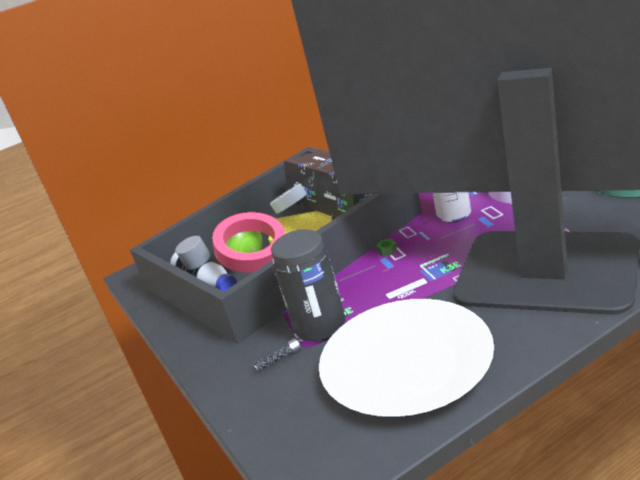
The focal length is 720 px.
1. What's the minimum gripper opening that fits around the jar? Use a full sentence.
To grasp the jar, the gripper must open about 0.068 metres.
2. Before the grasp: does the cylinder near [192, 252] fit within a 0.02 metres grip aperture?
no
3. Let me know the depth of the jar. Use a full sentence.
The distance between the camera and the jar comes out to 0.892 metres.
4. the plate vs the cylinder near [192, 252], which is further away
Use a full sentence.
Comparing how far the plate and the cylinder near [192, 252] are from the camera, the farther is the cylinder.
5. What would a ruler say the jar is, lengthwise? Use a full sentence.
The estimate for the length of the jar is 0.146 metres.
